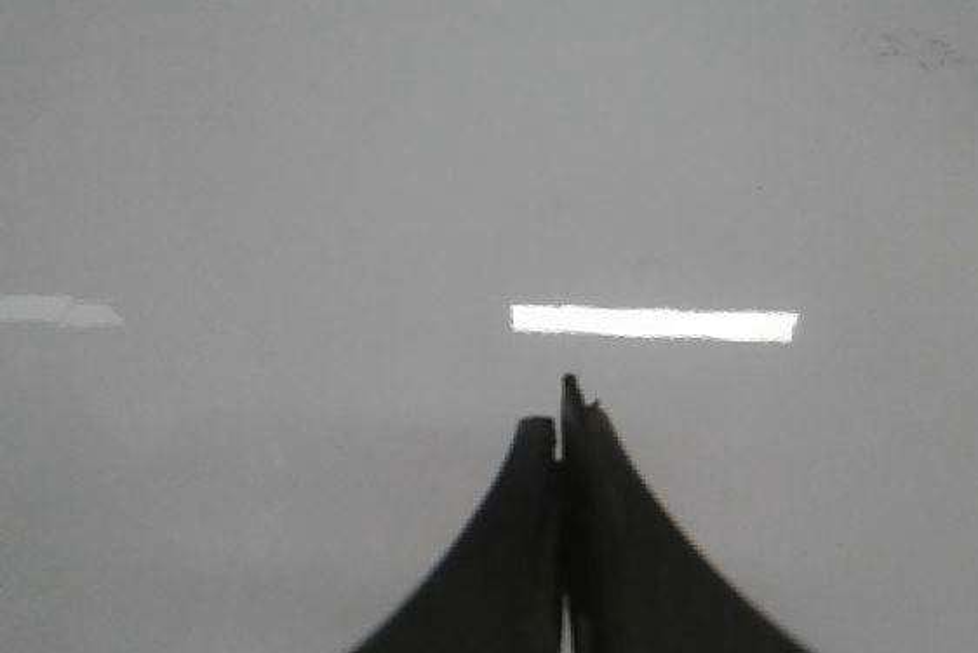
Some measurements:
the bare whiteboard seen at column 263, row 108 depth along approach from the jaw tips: 10 in
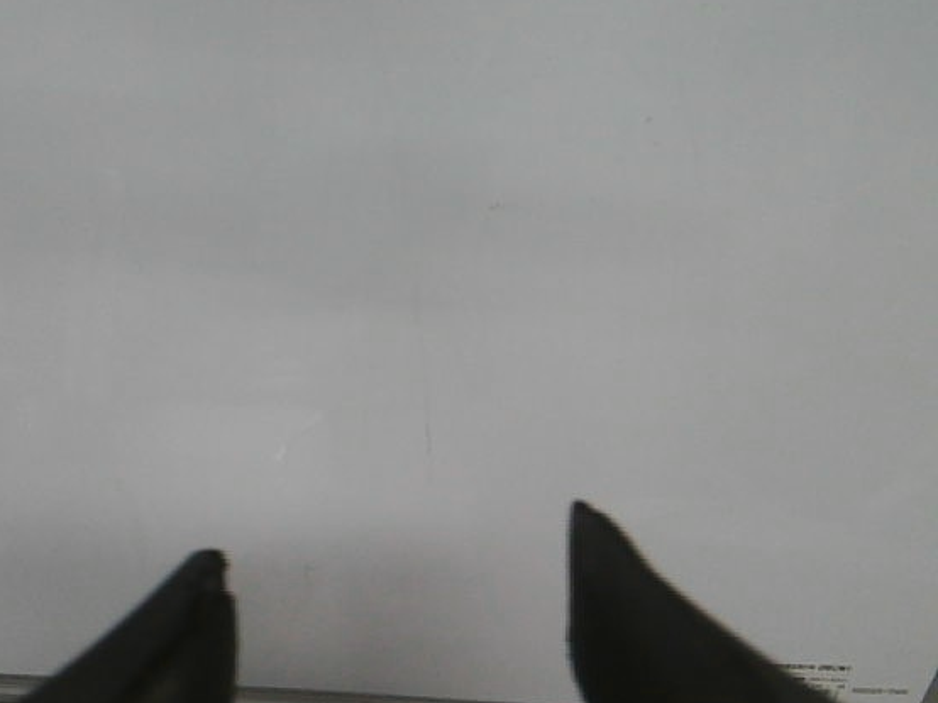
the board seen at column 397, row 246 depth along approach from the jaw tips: 7 in
